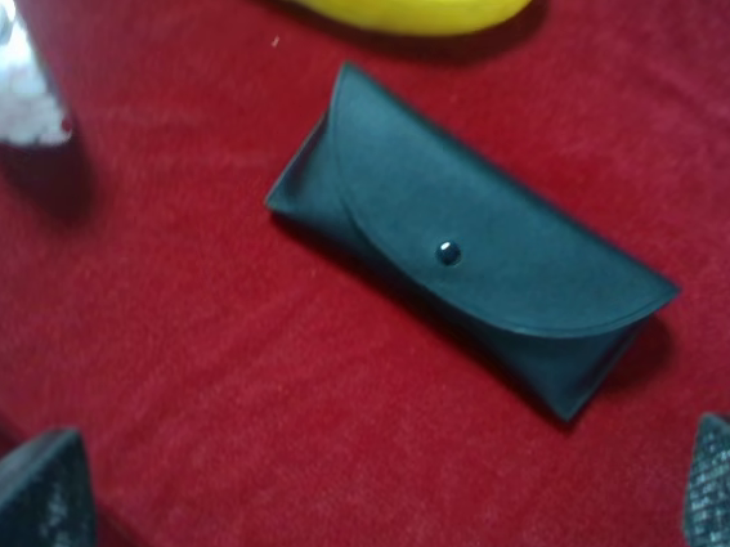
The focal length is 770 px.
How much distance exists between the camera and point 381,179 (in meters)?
0.322

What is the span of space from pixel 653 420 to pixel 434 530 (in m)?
0.107

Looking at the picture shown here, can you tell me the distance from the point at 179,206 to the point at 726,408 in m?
0.257

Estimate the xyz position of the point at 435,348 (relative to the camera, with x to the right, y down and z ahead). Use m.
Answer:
(0.031, 0.033, 0.339)

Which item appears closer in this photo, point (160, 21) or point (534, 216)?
point (534, 216)

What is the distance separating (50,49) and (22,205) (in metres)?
0.076

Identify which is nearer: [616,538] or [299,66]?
[616,538]

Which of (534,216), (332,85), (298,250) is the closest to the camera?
(534,216)

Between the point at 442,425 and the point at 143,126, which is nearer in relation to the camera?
the point at 442,425

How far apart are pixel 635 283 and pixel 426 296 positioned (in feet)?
0.275

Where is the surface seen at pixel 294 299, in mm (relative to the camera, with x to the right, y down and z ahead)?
(-31, 11, 340)

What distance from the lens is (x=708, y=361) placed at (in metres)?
0.349

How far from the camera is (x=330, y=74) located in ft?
1.219

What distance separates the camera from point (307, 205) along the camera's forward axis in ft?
1.096

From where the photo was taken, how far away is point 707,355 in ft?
1.146

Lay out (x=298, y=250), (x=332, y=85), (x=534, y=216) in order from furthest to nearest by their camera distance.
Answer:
(x=332, y=85), (x=298, y=250), (x=534, y=216)

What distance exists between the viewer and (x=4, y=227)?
0.338 m

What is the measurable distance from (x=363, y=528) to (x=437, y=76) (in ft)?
0.690

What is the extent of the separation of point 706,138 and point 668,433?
14.5 cm

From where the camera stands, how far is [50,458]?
97mm

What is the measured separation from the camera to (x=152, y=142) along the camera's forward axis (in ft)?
1.161

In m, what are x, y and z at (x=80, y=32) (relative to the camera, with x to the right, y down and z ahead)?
(-0.132, -0.112, 0.365)

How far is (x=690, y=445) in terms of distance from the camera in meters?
0.337
